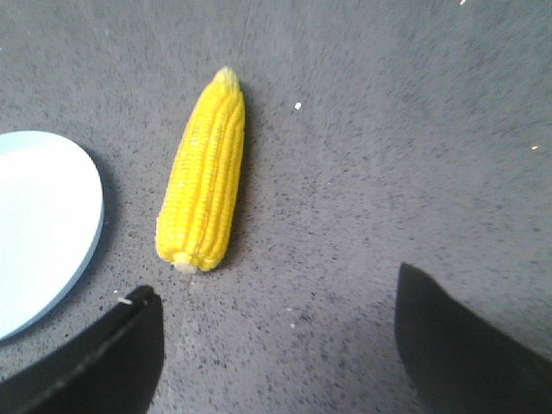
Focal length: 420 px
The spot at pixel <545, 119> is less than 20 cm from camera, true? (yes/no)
no
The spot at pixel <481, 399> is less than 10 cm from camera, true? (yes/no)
yes
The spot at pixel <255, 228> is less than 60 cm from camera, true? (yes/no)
yes
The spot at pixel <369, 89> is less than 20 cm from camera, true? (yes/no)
no
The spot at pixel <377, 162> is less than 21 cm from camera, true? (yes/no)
no
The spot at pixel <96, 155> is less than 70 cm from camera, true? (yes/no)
yes
